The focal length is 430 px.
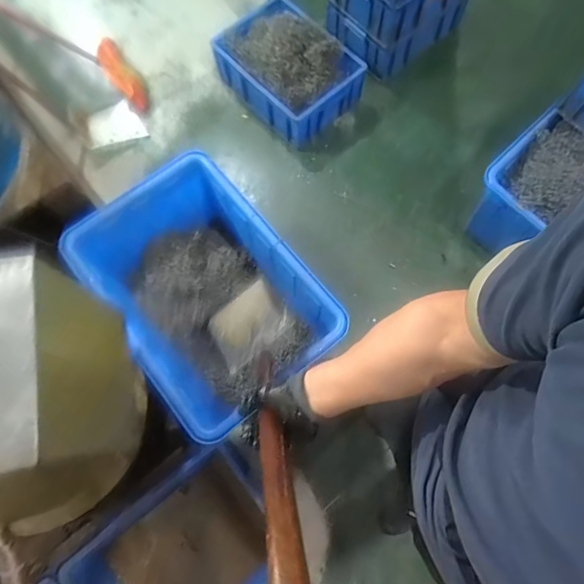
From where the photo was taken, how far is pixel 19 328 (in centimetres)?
63.9

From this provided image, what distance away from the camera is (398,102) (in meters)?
1.529

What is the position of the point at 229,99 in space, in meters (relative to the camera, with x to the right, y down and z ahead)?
(-0.232, -0.726, 1.604)

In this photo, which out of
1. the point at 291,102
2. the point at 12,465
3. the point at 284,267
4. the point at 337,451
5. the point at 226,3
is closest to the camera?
the point at 12,465

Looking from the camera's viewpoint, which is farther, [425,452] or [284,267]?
[284,267]

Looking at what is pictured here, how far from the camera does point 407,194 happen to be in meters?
1.621

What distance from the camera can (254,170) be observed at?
5.066ft

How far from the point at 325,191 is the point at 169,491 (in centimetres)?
106.9

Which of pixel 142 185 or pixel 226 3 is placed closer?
pixel 142 185

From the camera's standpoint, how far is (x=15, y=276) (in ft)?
2.139

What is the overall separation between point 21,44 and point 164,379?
1.352 m

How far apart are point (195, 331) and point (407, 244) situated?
0.778 m

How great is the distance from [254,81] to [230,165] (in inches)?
11.63

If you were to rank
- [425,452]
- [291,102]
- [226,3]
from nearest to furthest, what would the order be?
[425,452]
[291,102]
[226,3]

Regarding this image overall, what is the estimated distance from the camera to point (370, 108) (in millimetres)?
1531

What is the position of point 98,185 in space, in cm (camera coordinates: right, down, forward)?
(-70.2, -39.1, 160.2)

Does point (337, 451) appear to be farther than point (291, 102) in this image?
No

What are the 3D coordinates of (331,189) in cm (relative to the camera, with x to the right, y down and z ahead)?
(14.3, -37.2, 152.3)

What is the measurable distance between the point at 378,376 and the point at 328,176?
1195 millimetres

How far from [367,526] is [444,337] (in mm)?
1022

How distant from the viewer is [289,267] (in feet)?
3.682

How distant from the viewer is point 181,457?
4.184 ft

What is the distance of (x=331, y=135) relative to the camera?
60.93 inches
